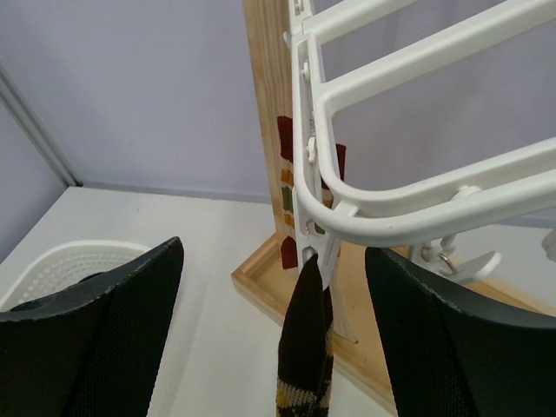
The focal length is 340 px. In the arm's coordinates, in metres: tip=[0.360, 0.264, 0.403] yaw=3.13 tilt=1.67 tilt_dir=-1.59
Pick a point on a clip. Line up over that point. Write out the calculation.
Clip: pixel (320, 251)
Going straight down, the gripper lands: below the picture
Gap right in the picture: about 0.021 m
Gap up in the picture: about 0.010 m
Picture right, in the arm's axes = (cos(yaw), sin(yaw)) = (cos(3.13), sin(3.13)) = (-1.000, 0.012)
Picture up, in the arm's axes = (-sin(yaw), cos(yaw)) = (-0.012, -1.000)
Move = gap right * picture right + gap up * picture up = 0.021 * (-1.000, 0.012) + 0.010 * (-0.012, -1.000) = (-0.021, -0.010) m
Target = tip + move = (0.360, 0.264) + (-0.021, -0.010) = (0.339, 0.254) m
Length of the move = sqrt((-0.021)^2 + (-0.010)^2) = 0.023 m
Lined up before moving (within 0.02 m)? 0.023 >= 0.02, so no
